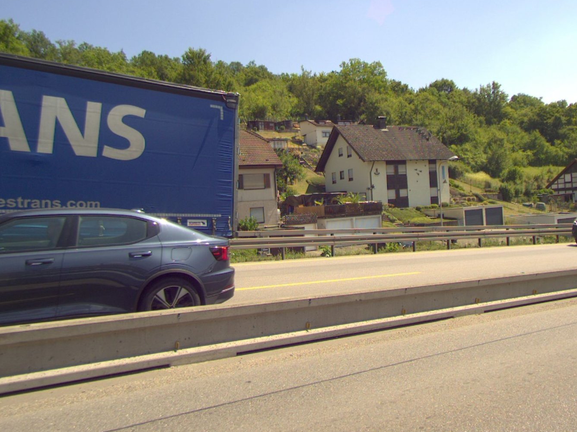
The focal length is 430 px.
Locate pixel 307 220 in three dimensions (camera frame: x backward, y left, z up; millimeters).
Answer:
(-36680, -1661, -383)

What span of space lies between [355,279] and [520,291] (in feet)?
10.3

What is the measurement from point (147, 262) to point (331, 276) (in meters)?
5.15

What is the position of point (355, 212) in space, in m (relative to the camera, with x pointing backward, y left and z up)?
(-38.94, -6.13, 0.27)

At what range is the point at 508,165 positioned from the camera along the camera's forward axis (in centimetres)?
7396

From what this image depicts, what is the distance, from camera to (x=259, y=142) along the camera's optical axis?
9118mm

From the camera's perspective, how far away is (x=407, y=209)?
46.6 meters

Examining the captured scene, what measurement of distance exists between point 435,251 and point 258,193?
26.9ft

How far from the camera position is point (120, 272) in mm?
4705

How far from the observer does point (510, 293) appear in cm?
685

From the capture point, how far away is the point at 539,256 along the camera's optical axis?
533 inches

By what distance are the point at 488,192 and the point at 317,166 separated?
88.3 feet

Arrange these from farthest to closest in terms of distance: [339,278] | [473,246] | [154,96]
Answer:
[473,246], [339,278], [154,96]

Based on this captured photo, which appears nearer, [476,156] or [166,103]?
[166,103]

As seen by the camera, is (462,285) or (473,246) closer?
(462,285)

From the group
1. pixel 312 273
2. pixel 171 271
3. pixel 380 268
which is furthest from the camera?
pixel 380 268

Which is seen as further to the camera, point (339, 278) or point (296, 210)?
point (296, 210)

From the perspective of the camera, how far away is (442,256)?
1355 cm

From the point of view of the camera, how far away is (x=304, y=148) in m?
70.3

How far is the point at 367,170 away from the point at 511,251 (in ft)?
112

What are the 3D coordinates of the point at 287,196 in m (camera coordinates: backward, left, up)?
(-44.12, 0.11, 2.01)

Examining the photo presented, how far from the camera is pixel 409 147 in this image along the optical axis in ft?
170

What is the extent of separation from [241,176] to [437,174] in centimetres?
4830
